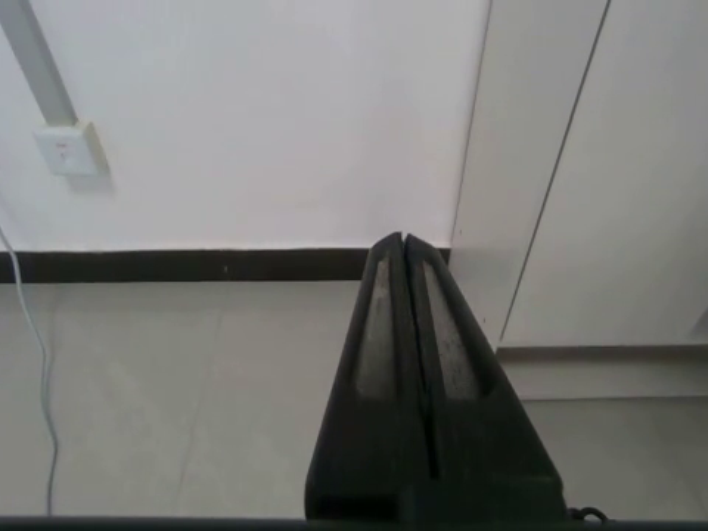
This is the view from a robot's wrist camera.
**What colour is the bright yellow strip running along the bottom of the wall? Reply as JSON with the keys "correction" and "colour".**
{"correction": "The strip along the bottom of the wall is not bright yellow", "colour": "dark brown or black"}

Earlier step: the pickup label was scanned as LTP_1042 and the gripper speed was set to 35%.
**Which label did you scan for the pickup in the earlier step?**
LTP_1042

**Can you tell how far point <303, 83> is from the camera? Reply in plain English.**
Point <303, 83> is at a depth of 62.3 cm.

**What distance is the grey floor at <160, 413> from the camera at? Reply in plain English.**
The grey floor at <160, 413> sits 67.2 cm from the camera.

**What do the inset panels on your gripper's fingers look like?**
They are greyish with a rough, speckled look, set into the black fingers.

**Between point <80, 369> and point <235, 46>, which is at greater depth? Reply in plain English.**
Of the two, point <80, 369> and point <235, 46>, the farther is point <80, 369>.

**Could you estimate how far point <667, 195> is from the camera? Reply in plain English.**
From the viewpoint of this photo, point <667, 195> is 44.1 cm away.

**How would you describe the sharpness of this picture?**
Slightly soft, with little fine detail

